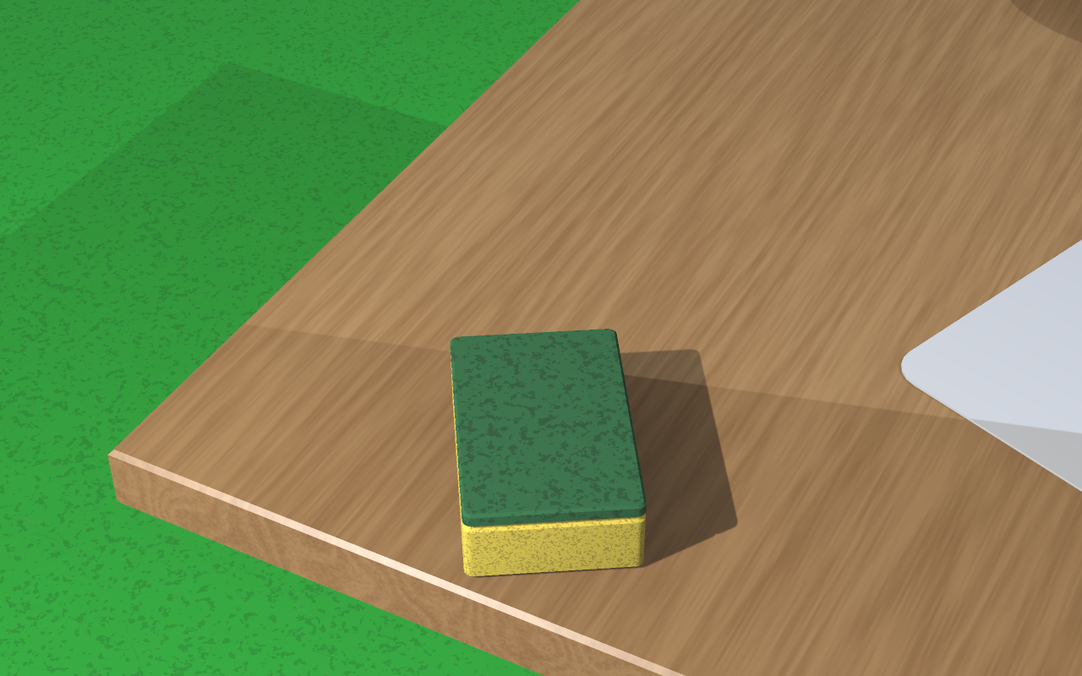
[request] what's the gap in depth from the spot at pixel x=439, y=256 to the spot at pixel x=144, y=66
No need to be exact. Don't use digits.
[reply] one thousand seven hundred twenty millimetres
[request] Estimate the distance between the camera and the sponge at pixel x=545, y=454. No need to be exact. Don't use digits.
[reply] six hundred seventy millimetres
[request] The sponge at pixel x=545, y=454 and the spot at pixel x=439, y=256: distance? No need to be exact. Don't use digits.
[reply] one hundred seventy millimetres
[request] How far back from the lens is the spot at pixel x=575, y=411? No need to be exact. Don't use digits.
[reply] six hundred eighty-eight millimetres
